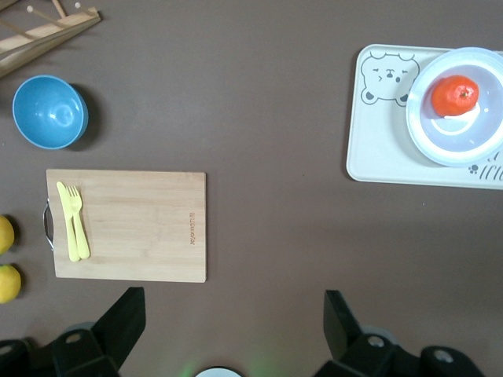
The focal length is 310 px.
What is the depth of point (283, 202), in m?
0.642
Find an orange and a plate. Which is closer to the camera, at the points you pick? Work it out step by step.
Orange: pixel (455, 96), depth ≈ 54.3 cm
Plate: pixel (471, 149), depth ≈ 61.0 cm
Depths: 54.3 < 61.0
Closer to the camera: orange
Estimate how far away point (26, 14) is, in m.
0.587
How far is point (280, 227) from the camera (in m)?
0.650
